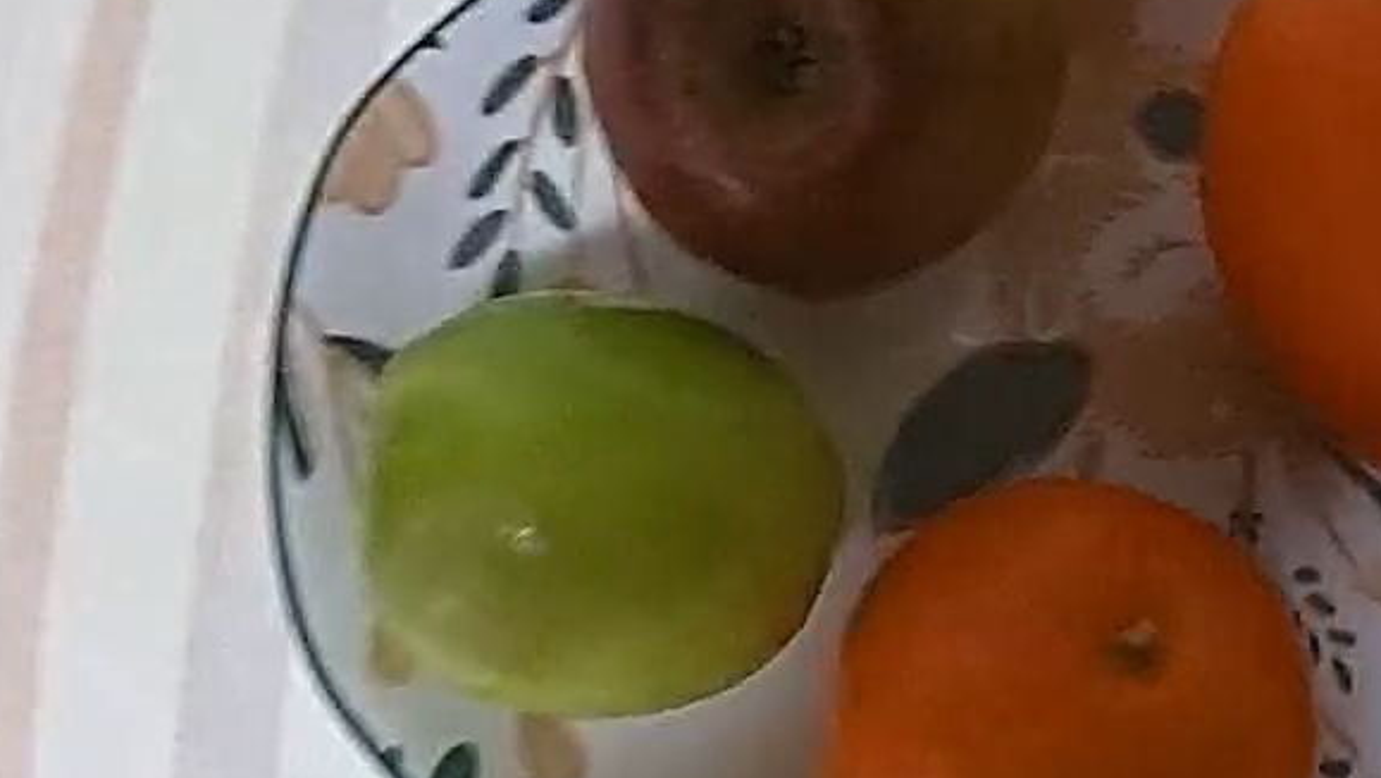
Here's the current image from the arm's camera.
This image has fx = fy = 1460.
With x growing to the right, is centre_x minus the small orange located at 1069,733's x less than zero? yes
After a horizontal flip of the picture, would the green apple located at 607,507 sit further to the right or left than the small orange located at 1069,733? right
